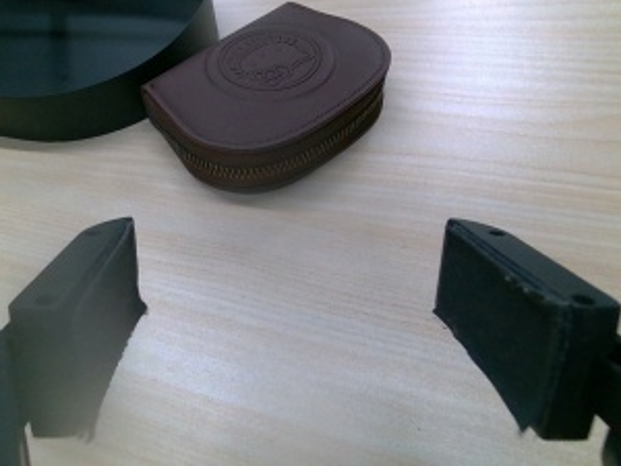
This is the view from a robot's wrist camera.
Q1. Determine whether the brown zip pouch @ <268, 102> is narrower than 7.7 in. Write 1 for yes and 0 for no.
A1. 1

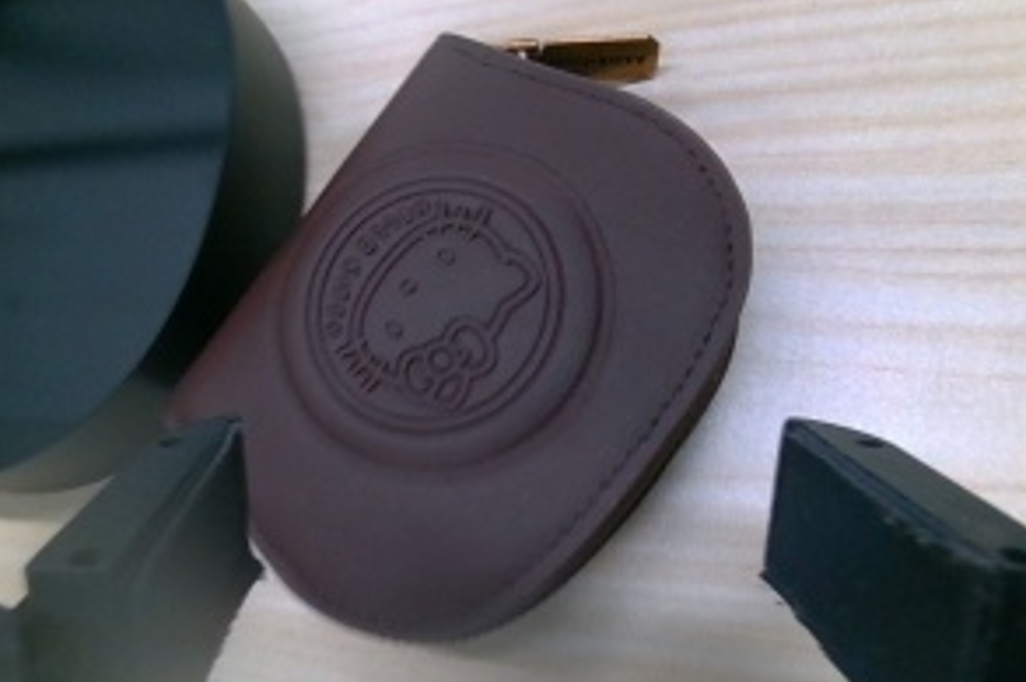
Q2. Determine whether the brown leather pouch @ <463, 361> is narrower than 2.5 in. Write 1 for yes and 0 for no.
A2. 0

